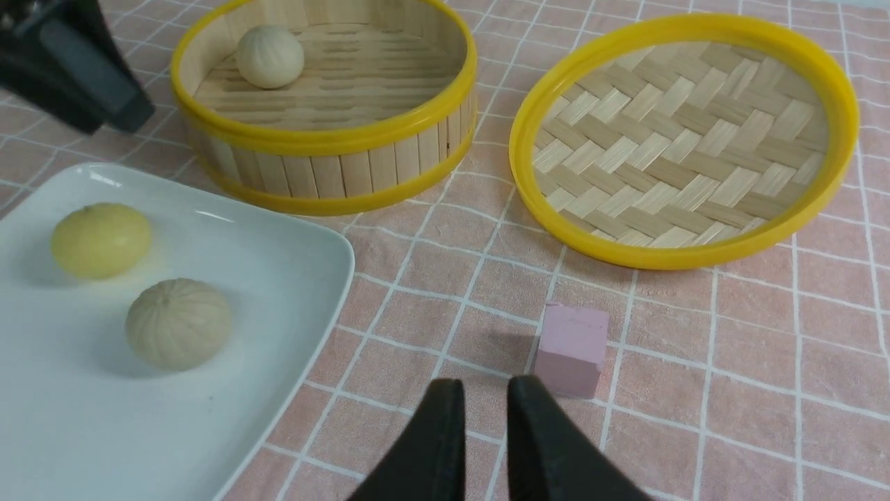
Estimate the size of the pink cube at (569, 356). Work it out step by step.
Real size ≈ 4.8 cm
Opposite edges: (563, 393), (579, 308)
Size in pixels = √((579 - 563)² + (393 - 308)²) = 86 px
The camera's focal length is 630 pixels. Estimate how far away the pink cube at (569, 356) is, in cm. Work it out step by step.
Distance from the camera = focal length · real size / size in pixels = 630 · 4.8 / 86 = 35.2 cm
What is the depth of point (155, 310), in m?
0.335
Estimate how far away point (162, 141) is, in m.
0.498
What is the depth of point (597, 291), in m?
0.394
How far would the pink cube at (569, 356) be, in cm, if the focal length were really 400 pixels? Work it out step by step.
Distance from the camera = focal length · real size / size in pixels = 400 · 4.8 / 86 = 22.3 cm
